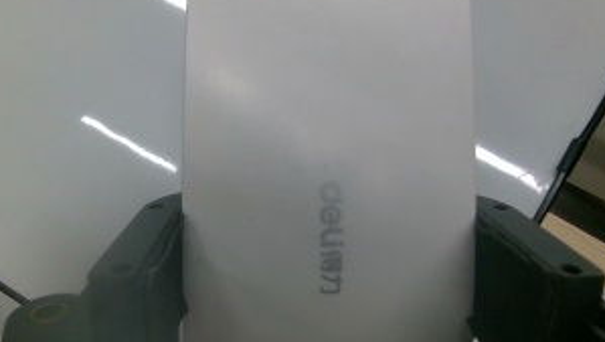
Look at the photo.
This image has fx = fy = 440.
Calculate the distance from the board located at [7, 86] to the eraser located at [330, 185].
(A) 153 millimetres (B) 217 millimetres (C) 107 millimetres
(A) 153 millimetres
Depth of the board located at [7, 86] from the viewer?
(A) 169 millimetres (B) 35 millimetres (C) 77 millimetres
(A) 169 millimetres
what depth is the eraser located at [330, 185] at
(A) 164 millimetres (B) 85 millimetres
(B) 85 millimetres
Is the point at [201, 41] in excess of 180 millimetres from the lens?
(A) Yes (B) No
(B) No
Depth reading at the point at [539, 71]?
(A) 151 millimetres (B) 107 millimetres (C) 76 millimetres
(A) 151 millimetres
